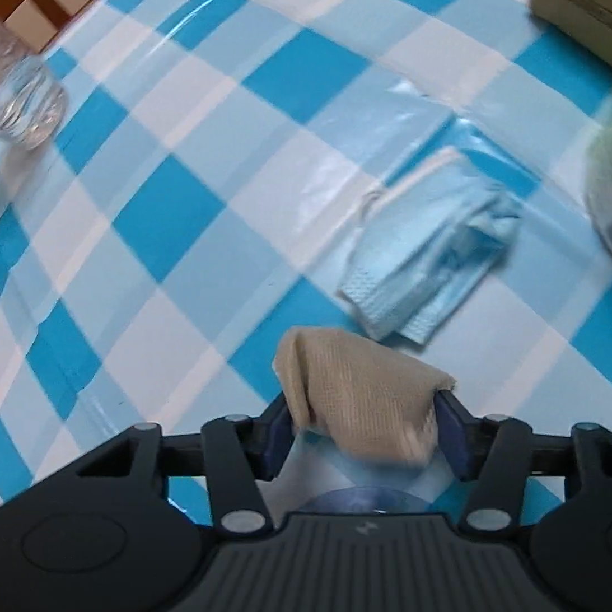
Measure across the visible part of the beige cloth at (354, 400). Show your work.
Physical span ≈ 3.9 cm
Endpoints: (337, 445), (377, 343)
Span in the image = √((377 − 337)² + (445 − 343)²) = 110 px
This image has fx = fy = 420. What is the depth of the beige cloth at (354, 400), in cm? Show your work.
Distance = focal length × physical span ÷ span in the image = 420 × 3.9 ÷ 110 = 14.9 cm
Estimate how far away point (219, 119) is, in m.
0.21
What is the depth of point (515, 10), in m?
0.20
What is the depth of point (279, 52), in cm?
21.2
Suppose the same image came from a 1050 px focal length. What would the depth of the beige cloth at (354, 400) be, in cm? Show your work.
Distance = focal length × physical span ÷ span in the image = 1050 × 3.9 ÷ 110 = 37.2 cm
